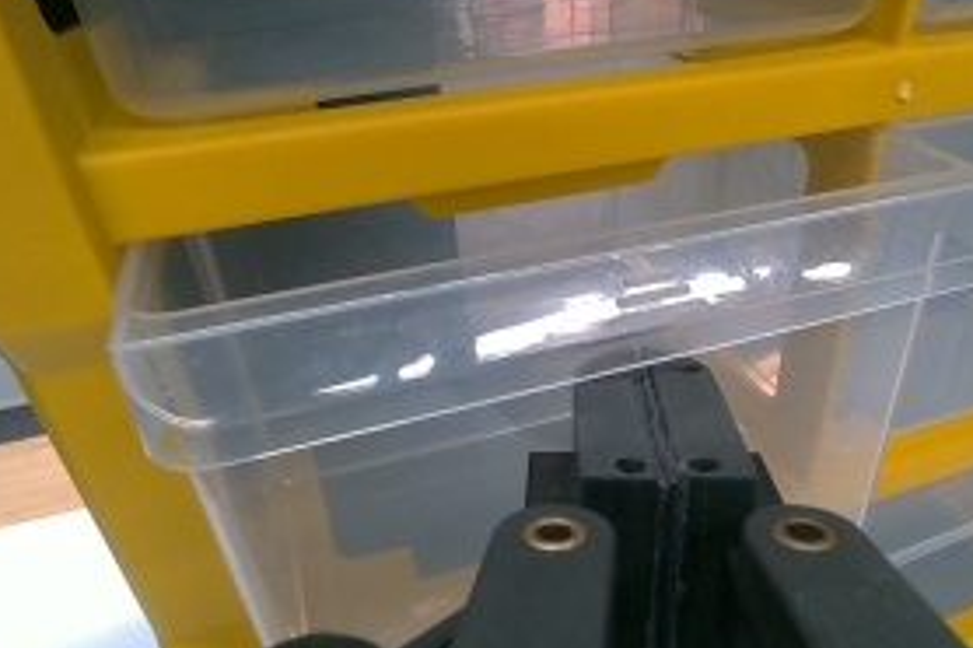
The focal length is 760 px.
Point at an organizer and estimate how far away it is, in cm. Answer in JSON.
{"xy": [229, 29], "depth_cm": 9.4}
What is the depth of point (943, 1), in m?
0.12
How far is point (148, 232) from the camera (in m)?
0.09
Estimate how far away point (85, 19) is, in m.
0.09
